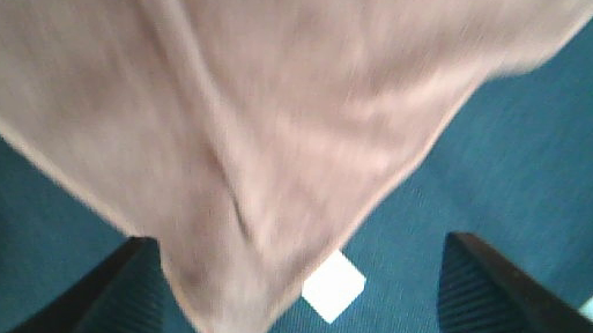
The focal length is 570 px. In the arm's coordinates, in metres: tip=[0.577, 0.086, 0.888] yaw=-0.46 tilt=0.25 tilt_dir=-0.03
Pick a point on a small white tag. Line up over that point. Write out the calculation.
Small white tag: pixel (336, 283)
Going straight down, the gripper lands at: (219, 106)
Error right in the image ~ 0.063 m
Error up in the image ~ -0.100 m
Image right, in the arm's axes = (cos(yaw), sin(yaw)) = (cos(-0.46), sin(-0.46)) = (0.896, -0.444)
Image up, in the arm's axes = (-sin(yaw), cos(yaw)) = (0.444, 0.896)
Move = error right * image right + error up * image up = 0.063 * (0.896, -0.444) + (-0.100) * (0.444, 0.896) = (0.012, -0.118) m
New position = tip + move = (0.577, 0.086) + (0.012, -0.118) = (0.589, -0.032) m
Length of the move = sqrt(0.012**2 + (-0.118)**2) = 0.119 m
Lined up already (within 0.02 m)? 0.119 >= 0.02, so no
